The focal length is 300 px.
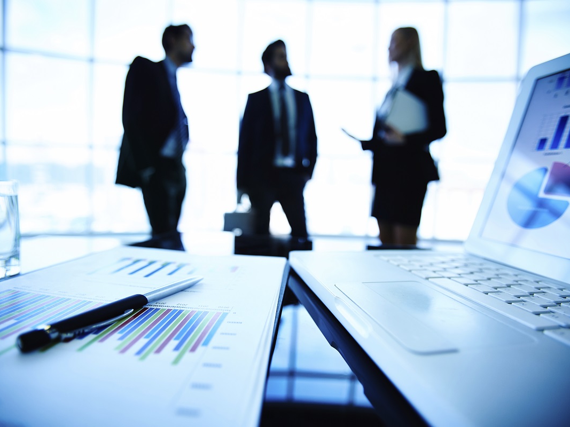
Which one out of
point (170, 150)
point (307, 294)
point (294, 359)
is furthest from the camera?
point (170, 150)

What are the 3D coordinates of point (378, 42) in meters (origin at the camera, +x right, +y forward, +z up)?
(1.07, 3.51, 1.96)

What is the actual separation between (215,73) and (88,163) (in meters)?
1.75

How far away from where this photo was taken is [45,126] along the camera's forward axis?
327cm

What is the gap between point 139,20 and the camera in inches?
131

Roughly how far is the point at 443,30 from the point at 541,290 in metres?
4.15

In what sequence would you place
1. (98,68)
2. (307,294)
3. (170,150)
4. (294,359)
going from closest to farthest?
(294,359) → (307,294) → (170,150) → (98,68)

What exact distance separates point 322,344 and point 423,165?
1361 millimetres

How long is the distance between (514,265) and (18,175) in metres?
4.35

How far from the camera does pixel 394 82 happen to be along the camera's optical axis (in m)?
1.64

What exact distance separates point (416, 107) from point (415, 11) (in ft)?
9.37

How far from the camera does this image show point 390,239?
1486mm

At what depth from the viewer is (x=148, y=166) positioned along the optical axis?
1746 millimetres

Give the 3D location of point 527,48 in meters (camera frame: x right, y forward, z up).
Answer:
(2.71, 3.48, 1.85)

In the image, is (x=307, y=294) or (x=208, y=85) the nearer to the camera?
(x=307, y=294)

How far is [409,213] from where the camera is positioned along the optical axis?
1.41 meters

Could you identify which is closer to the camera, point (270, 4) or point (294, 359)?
point (294, 359)

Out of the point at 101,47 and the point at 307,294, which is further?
the point at 101,47

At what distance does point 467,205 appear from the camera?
13.0ft

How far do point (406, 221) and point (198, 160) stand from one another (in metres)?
3.00

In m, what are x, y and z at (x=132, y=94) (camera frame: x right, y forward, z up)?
(-0.90, 1.73, 0.70)

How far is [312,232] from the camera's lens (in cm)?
385

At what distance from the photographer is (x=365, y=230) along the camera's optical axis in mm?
3853
